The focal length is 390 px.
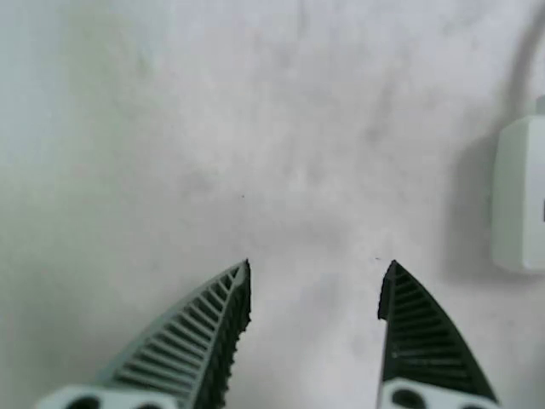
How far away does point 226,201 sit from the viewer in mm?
137

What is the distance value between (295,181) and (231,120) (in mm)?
31

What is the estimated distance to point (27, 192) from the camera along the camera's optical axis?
0.147 meters

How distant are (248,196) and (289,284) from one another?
0.112ft

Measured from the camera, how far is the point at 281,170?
0.133 meters

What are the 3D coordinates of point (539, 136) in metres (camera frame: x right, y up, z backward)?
(0.085, 0.019, -0.119)

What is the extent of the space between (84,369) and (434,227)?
5.53 inches

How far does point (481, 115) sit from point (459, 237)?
0.039 metres

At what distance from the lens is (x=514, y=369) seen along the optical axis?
0.426ft

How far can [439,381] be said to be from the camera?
7.9 cm

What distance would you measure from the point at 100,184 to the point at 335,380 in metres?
0.110

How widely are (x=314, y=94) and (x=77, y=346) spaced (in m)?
0.130

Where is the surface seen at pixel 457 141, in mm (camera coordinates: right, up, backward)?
(62, 18, -125)

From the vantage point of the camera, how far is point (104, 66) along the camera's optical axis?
5.43 inches

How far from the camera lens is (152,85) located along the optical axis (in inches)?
5.36

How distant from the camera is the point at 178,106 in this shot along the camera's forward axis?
0.136 meters

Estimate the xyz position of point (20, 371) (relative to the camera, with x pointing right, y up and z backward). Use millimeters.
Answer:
(-99, -69, -157)

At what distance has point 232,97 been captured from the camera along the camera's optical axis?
13.3 centimetres
